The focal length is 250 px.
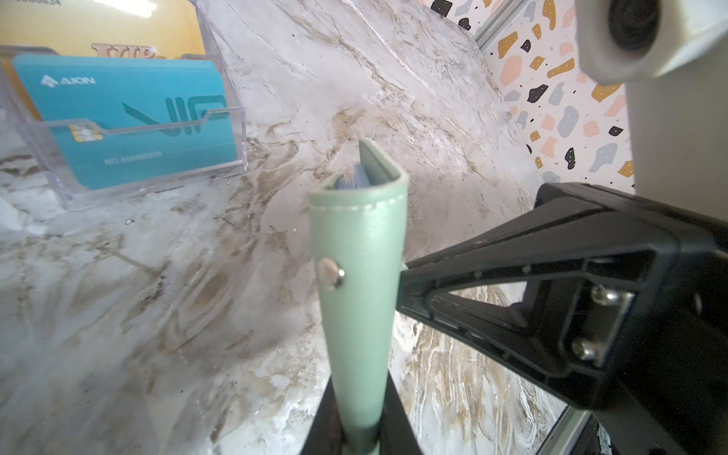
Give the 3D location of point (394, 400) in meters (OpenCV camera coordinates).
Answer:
(0.010, 0.045, 0.077)

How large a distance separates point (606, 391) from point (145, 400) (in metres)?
0.20

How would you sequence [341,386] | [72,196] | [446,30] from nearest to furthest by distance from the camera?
[341,386]
[72,196]
[446,30]

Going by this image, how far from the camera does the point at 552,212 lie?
0.10m

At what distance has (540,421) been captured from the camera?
11.45 inches

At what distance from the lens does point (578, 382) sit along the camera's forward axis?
0.09 m

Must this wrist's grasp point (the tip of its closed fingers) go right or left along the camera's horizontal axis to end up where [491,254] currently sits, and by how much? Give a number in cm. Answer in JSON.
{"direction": "right", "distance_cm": 4.9}

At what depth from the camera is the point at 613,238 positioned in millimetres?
77

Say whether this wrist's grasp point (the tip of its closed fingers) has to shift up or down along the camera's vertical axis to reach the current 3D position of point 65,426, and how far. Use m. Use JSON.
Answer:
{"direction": "down", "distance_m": 0.029}

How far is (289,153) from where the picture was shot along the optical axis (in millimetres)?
233

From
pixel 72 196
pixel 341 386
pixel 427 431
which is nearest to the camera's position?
pixel 341 386

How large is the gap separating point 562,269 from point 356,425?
0.08 metres

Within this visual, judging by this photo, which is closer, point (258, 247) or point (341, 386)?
point (341, 386)

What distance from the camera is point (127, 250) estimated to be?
5.93 inches

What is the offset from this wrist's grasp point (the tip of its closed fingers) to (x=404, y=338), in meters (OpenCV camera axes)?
(0.042, 0.033, 0.137)

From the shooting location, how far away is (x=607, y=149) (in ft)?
1.75

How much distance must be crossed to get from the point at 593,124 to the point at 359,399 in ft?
2.44

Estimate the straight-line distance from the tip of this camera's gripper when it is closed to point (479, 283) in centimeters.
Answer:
5.7

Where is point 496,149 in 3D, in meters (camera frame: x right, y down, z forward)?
(0.257, -0.157, 0.480)

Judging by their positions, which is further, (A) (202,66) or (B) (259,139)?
(B) (259,139)

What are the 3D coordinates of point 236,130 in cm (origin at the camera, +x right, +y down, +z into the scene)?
(-9.2, -7.6, 19.2)

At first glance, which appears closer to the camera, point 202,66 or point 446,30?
point 202,66

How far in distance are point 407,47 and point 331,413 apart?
50.5cm

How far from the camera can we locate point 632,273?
0.08 m

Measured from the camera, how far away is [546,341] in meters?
0.10

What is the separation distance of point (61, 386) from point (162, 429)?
4.9 cm

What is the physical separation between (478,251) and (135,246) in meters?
0.19
